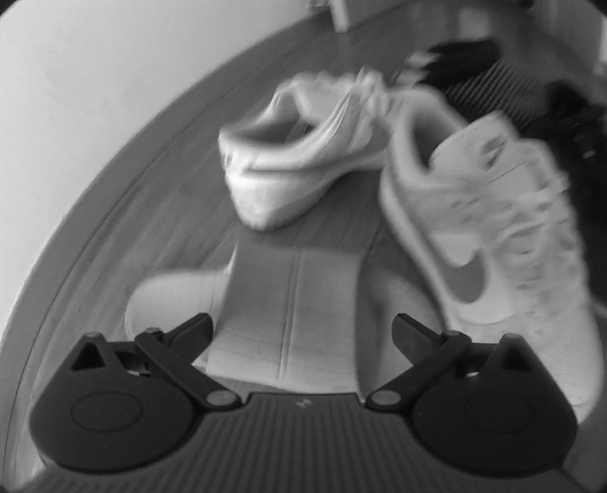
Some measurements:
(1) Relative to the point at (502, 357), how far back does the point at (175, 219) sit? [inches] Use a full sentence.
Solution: Depth-wise, the point at (175, 219) exceeds the point at (502, 357) by 8.4 inches.
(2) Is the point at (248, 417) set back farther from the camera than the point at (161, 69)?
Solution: No
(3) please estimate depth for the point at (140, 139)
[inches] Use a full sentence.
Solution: The photo places the point at (140, 139) at a depth of 12.8 inches.
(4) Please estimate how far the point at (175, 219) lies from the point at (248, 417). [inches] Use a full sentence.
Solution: As the crow flies, the point at (175, 219) to the point at (248, 417) is 10.7 inches.
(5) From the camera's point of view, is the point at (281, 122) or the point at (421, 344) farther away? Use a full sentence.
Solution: Looking at the point at (421, 344) and the point at (281, 122), the one further back is the point at (281, 122).
